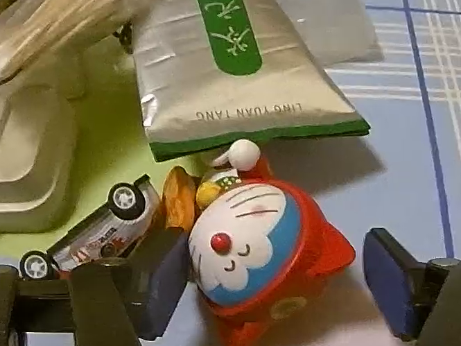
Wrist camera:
Operator: In a mirror-image copy of this photo, is the Doraemon toy at 264,249 to the right or left of the car at 118,225?
Robot: left
Operator: If a reach ended at the car at 118,225 instead of the Doraemon toy at 264,249, which way must the arm go to fix it, right or left?
Robot: right
